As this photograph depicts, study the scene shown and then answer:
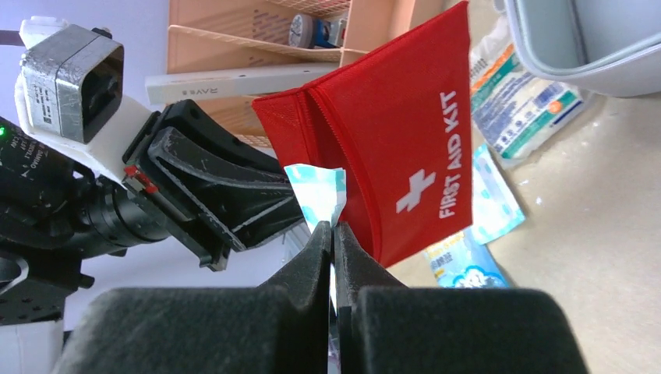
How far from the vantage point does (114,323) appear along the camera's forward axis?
0.105 ft

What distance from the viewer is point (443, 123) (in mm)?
204

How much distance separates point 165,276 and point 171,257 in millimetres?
47

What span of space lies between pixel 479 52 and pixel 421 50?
0.201 meters

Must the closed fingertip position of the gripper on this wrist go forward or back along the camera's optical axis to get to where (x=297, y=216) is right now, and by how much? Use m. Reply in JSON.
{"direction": "forward", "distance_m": 0.092}

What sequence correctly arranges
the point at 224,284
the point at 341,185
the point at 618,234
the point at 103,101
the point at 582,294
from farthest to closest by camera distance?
the point at 224,284, the point at 582,294, the point at 618,234, the point at 103,101, the point at 341,185

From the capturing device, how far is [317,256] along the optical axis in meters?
0.100

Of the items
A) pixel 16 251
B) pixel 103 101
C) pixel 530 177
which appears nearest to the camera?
pixel 103 101

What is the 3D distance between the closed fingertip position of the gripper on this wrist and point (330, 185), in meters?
0.024

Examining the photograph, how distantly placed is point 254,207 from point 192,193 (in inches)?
1.68

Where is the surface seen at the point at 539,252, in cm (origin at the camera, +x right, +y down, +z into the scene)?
(18.2, 5.4, 30.2)

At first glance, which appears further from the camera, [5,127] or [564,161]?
[564,161]

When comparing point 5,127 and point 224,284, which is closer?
point 5,127

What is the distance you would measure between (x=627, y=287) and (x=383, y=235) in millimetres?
190

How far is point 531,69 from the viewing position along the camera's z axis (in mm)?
227

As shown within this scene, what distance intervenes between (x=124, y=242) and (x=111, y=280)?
1.762ft

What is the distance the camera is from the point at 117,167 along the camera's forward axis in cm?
18.5

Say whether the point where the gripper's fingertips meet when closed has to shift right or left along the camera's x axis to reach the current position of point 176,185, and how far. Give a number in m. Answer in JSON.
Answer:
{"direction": "left", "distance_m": 0.092}

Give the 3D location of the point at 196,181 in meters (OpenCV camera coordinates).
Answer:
(-0.085, -0.007, 0.205)

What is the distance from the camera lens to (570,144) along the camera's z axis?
0.918 feet

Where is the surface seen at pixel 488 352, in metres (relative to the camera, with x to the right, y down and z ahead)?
(0.014, 0.014, 0.030)

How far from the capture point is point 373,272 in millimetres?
88

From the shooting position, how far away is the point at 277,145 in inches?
7.72

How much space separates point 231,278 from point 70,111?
0.693m

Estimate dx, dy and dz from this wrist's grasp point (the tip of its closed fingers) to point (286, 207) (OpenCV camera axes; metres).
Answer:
(-0.033, -0.005, 0.085)

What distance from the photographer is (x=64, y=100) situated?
0.495 ft

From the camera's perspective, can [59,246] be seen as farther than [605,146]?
No
